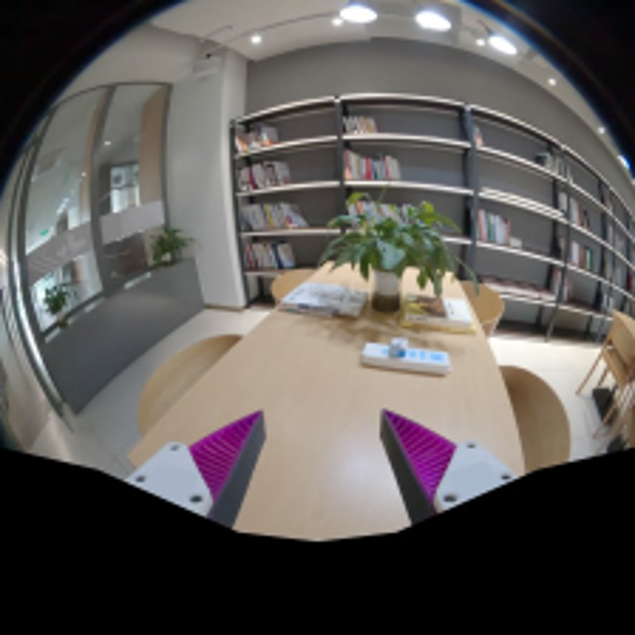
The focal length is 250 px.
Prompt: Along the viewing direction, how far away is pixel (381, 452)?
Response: about 340 millimetres

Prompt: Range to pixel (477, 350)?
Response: about 545 millimetres

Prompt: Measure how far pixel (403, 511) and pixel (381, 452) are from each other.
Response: about 114 millimetres

